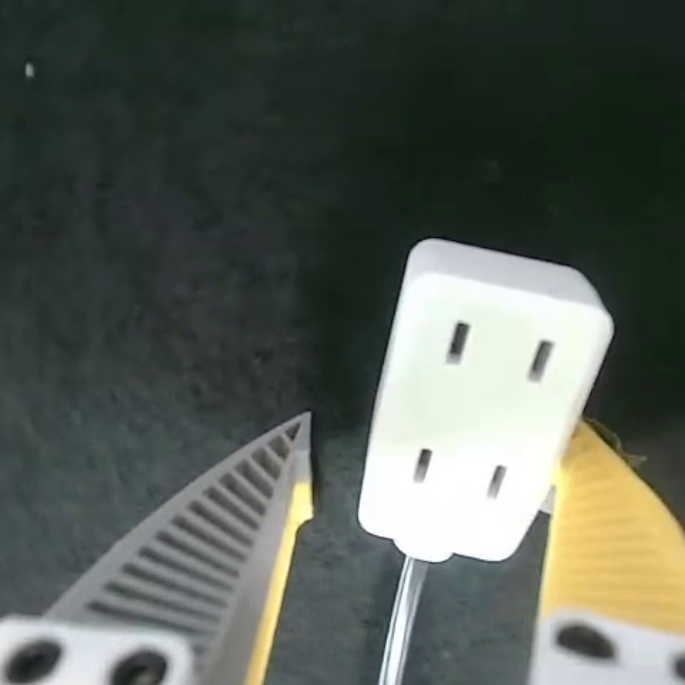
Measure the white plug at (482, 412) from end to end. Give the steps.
Real size ≈ 5.4 cm
Edge pixels: (451, 554), (518, 258)
Size in the image = √((518 − 451)² + (554 − 258)²) = 303 px
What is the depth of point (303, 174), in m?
0.12
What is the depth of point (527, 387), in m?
0.10
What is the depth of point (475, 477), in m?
0.11
